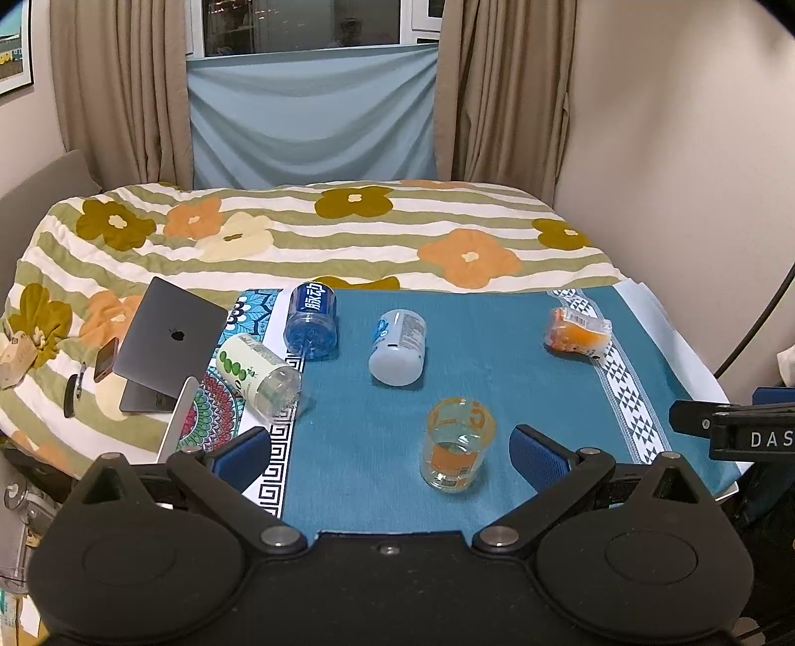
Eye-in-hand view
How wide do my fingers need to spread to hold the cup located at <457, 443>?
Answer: Maybe 5 centimeters.
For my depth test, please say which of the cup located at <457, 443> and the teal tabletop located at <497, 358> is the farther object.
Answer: The teal tabletop, by depth.
